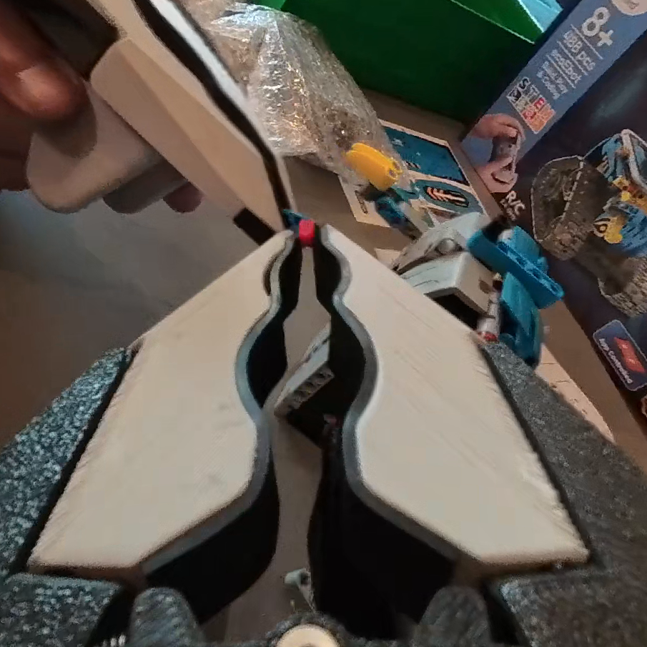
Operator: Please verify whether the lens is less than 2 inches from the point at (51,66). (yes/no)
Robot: no
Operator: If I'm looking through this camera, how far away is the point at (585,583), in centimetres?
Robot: 6
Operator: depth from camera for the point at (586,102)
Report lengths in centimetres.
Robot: 45
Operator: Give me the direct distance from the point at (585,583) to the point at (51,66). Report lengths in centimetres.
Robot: 16
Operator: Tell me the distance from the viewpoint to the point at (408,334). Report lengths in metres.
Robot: 0.10
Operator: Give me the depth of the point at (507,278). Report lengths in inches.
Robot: 8
